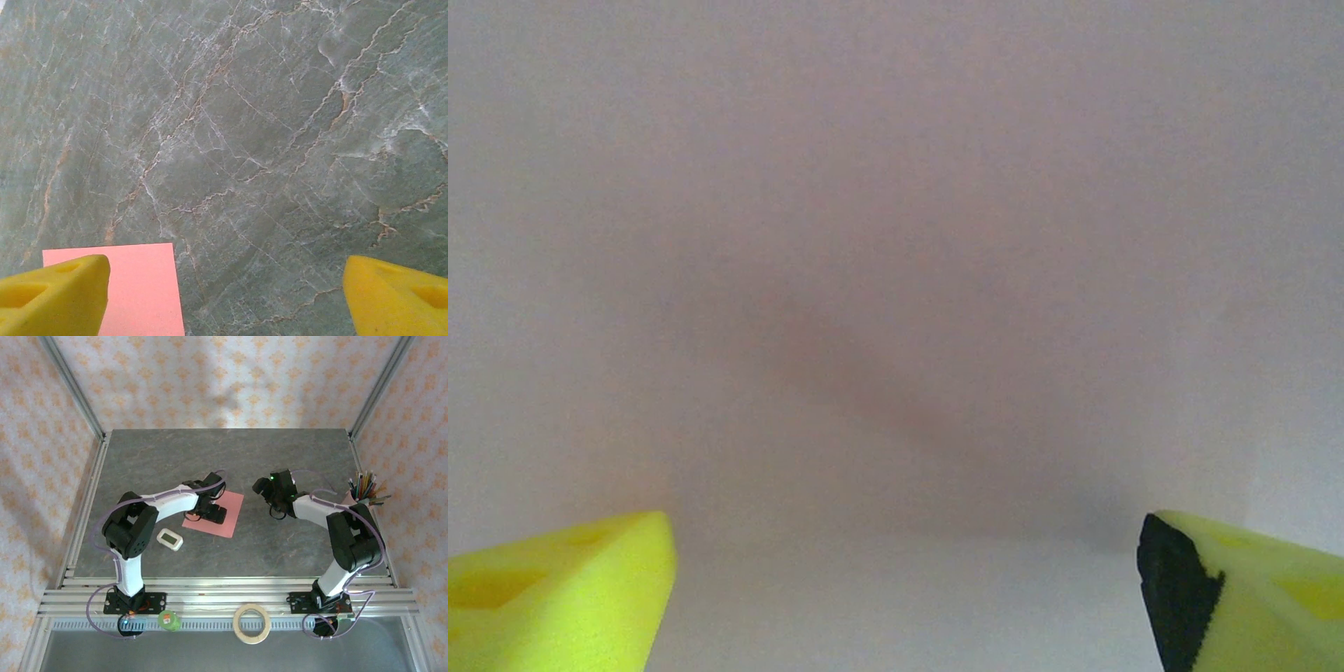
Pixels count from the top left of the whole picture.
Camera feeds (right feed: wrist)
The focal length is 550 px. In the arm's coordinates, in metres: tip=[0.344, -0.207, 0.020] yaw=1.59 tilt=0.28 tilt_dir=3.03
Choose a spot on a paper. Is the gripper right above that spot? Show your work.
Paper: at (896, 279)
Going straight down, the gripper lands at: (895, 519)
Gap right in the picture ≈ 0.001 m
Gap up in the picture ≈ 0.044 m
Picture right, in the arm's axes = (cos(yaw), sin(yaw)) = (cos(1.59), sin(1.59)) = (-0.019, 1.000)
Picture up, in the arm's axes = (-sin(yaw), cos(yaw)) = (-1.000, -0.019)
Move = gap right × picture right + gap up × picture up = 0.001 × (-0.019, 1.000) + 0.044 × (-1.000, -0.019) = (-0.044, 0.000) m
New position = tip + move = (0.344, -0.207) + (-0.044, 0.000) = (0.300, -0.207) m
Distance to move = √((-0.044)² + 0.000²) = 0.044 m
Lined up (within 0.02 m)? 0.044 ≥ 0.02, so no
